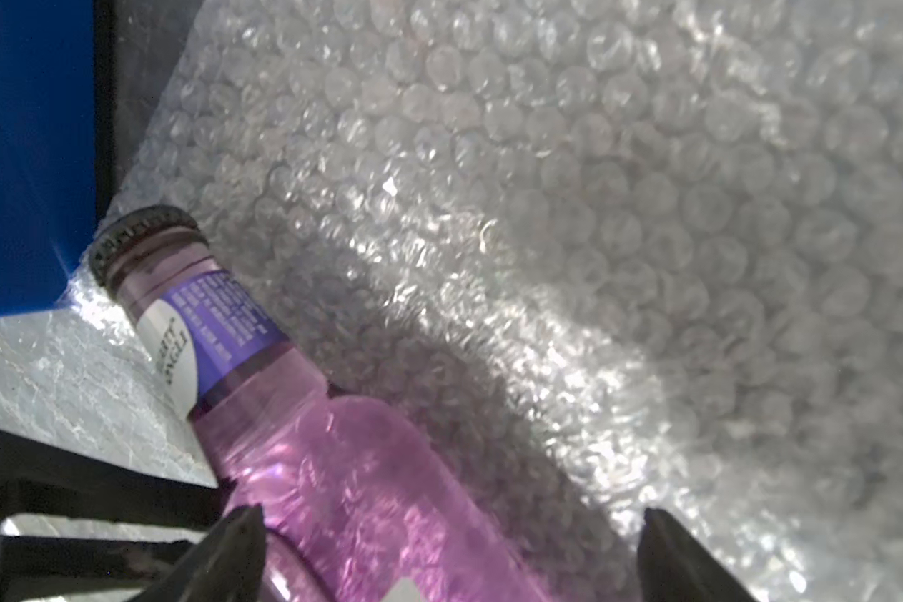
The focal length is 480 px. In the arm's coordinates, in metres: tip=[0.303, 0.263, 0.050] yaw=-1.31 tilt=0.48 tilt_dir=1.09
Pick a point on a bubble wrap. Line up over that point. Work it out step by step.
Bubble wrap: pixel (666, 139)
Where the gripper would land: (514, 433)
Offset right in the image ≈ 0.034 m
Offset up in the image ≈ 0.073 m
Image right, in the arm's axes = (cos(yaw), sin(yaw)) = (cos(-1.31), sin(-1.31)) = (0.258, -0.966)
Image up, in the arm's axes = (-sin(yaw), cos(yaw)) = (0.966, 0.258)
Move = offset right × image right + offset up × image up = 0.034 × (0.258, -0.966) + 0.073 × (0.966, 0.258) = (0.079, -0.014) m
Target = tip + move = (0.303, 0.263) + (0.079, -0.014) = (0.382, 0.249) m
Distance to move = √(0.079² + (-0.014)²) = 0.080 m
Lined up before moving (within 0.02 m)? 0.080 ≥ 0.02, so no
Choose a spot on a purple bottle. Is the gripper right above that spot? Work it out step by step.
Purple bottle: pixel (371, 515)
Where the gripper would land: (514, 433)
Offset right in the image ≈ -0.026 m
Offset up in the image ≈ -0.010 m
Image right, in the arm's axes = (cos(yaw), sin(yaw)) = (cos(-1.31), sin(-1.31)) = (0.258, -0.966)
Image up, in the arm's axes = (-sin(yaw), cos(yaw)) = (0.966, 0.258)
Move = offset right × image right + offset up × image up = -0.026 × (0.258, -0.966) + (-0.010) × (0.966, 0.258) = (-0.016, 0.023) m
Target = tip + move = (0.303, 0.263) + (-0.016, 0.023) = (0.287, 0.286) m
Distance to move = √((-0.016)² + 0.023²) = 0.028 m
Lined up (within 0.02 m)? 0.028 ≥ 0.02, so no
